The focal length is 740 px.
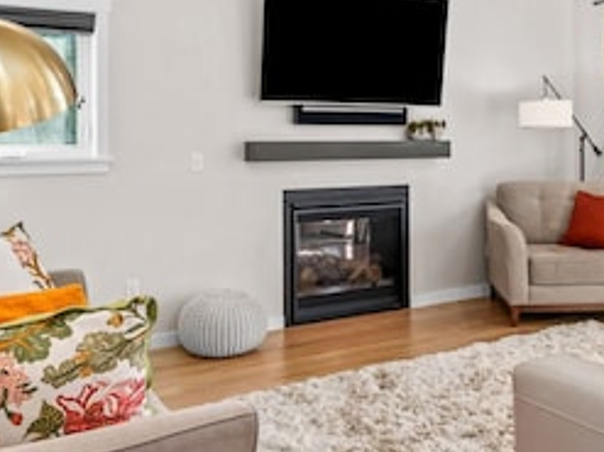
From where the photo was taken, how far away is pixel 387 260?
17.3 feet

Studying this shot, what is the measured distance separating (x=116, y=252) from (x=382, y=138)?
192 cm

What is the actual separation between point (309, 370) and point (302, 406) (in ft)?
1.88

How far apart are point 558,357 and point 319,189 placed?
319 cm

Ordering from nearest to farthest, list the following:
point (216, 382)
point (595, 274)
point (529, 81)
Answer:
point (216, 382) < point (595, 274) < point (529, 81)

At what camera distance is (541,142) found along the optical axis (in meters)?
5.79

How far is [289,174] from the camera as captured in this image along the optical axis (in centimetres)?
483

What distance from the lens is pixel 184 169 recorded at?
4.53 meters

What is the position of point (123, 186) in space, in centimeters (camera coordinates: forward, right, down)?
(438, -97, -24)

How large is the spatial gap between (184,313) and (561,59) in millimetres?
3636

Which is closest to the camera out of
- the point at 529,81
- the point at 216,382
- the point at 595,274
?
the point at 216,382

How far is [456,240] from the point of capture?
547 centimetres

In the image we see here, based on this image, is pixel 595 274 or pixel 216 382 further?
pixel 595 274

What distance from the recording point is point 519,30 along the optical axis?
559 centimetres

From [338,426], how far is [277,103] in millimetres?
2313

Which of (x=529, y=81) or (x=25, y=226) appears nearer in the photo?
(x=25, y=226)

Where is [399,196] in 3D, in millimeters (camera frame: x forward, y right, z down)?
(5188, 710, -215)

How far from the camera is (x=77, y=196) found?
14.0 feet

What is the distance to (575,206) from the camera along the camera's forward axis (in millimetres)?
5088

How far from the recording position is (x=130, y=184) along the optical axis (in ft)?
14.4

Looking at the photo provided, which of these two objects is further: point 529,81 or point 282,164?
point 529,81

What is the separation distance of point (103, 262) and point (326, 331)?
1379 millimetres

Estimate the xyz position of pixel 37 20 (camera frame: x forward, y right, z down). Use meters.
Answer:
(4.10, -1.36, -1.10)
